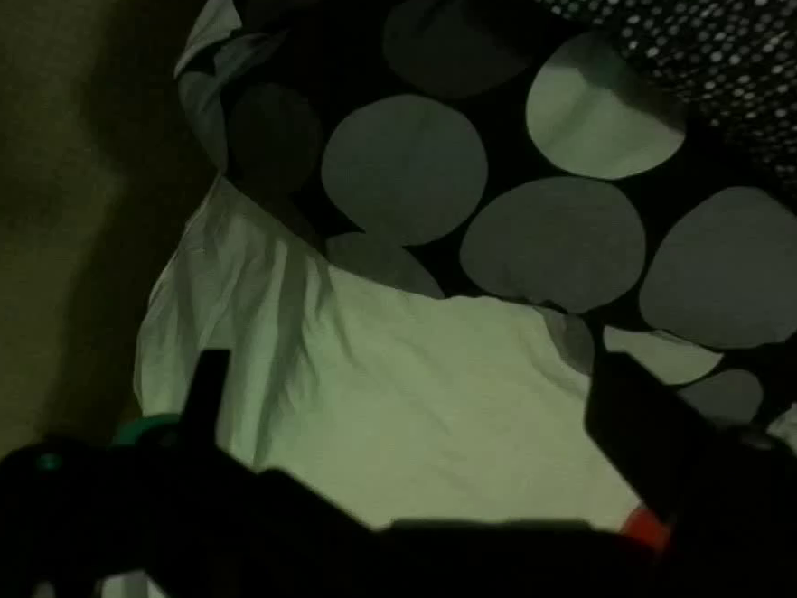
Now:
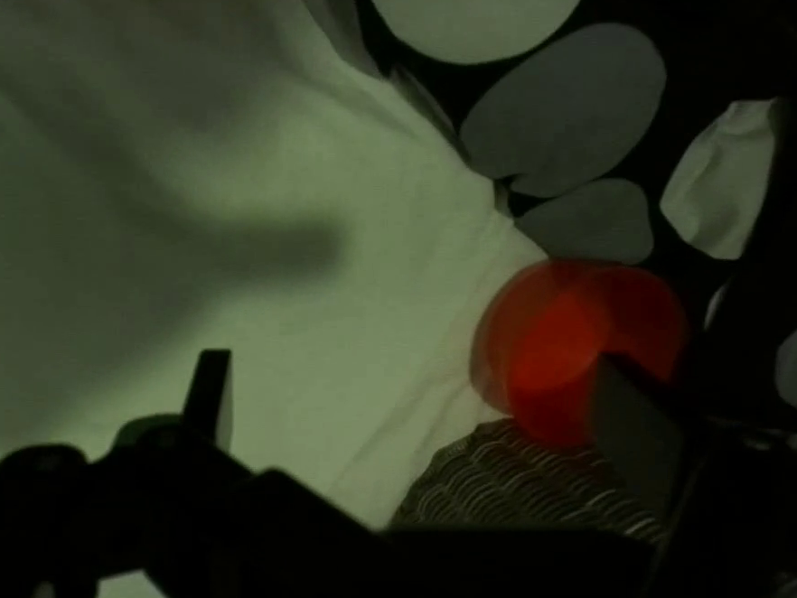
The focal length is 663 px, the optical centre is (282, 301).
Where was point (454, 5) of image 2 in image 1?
[654, 363]
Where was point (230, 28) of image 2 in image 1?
[512, 351]
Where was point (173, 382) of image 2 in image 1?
hidden
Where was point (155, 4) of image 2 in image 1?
[476, 337]
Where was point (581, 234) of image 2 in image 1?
hidden
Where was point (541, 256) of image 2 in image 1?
hidden
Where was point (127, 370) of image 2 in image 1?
hidden
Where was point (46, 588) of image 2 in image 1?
on the gripper
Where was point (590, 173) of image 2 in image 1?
hidden
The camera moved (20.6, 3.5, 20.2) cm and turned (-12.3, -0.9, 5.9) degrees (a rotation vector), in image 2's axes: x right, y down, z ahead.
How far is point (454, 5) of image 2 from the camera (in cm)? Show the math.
Match in image 1: (654, 363)
Lens distortion: small
Without the rotation = (654, 363) rotated by (12.3, 0.9, -5.9) degrees = (668, 180)
Disparity in x = 668 - 454 = 214 px
Pixels from centre = 668 - 282 = 386 px
Depth = (focal length * move right - pixels from centre * move ahead) / disparity = (663 * 20.6 - 386 * 20.2) / 214 = (13657.8 - 7797.2) / 214 = 5860.6 / 214 = 27.4 cm
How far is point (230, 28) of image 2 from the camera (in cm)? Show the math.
Match in image 1: (512, 351)
Lens distortion: small
Without the rotation = (512, 351) rotated by (12.3, 0.9, -5.9) degrees = (523, 183)
Disparity in x = 523 - 230 = 293 px
Pixels from centre = 523 - 282 = 241 px
Depth = (focal length * move right - pixels from centre * move ahead) / disparity = (663 * 20.6 - 241 * 20.2) / 293 = (13657.8 - 4868.2) / 293 = 8789.6 / 293 = 30.0 cm
